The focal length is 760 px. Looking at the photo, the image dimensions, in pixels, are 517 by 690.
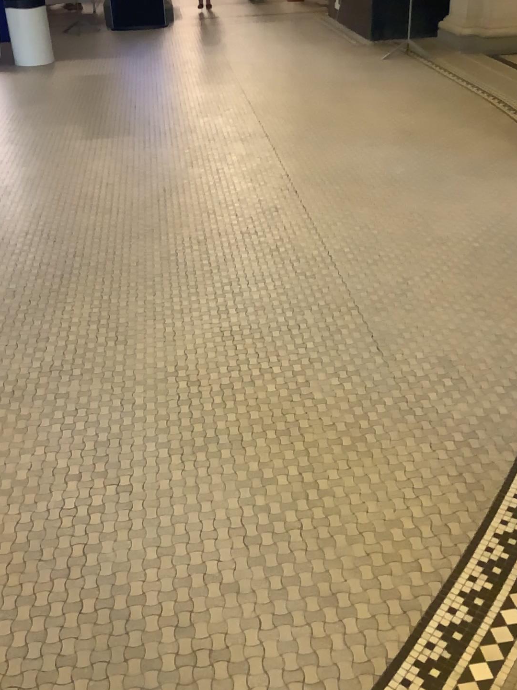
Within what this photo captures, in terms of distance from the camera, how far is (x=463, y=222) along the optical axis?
4.06 metres

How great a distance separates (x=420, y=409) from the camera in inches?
102

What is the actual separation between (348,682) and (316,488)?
660 mm

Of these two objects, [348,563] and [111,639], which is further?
[348,563]

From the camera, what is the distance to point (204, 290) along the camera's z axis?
345cm

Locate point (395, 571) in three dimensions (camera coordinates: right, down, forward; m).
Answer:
(0.35, 0.58, 1.96)

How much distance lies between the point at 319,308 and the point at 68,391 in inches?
44.4

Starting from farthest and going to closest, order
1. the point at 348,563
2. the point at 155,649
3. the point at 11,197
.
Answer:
the point at 11,197, the point at 348,563, the point at 155,649

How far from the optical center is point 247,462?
2368 mm

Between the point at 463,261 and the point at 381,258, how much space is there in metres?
0.39

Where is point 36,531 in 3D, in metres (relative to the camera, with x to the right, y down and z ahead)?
(-0.62, 0.52, 2.13)

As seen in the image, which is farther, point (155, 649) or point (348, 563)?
point (348, 563)

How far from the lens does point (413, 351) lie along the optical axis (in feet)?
9.61

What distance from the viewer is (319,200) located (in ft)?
14.5

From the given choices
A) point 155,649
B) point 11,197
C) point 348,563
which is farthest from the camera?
point 11,197

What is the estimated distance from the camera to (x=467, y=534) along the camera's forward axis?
2.07 metres

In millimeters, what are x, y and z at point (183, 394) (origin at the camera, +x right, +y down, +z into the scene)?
(-267, 178, 2712)

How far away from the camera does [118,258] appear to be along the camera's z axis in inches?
149

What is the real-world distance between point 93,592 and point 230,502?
47 centimetres

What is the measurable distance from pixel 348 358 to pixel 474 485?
0.80m

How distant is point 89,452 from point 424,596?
113 centimetres

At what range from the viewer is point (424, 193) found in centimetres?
447
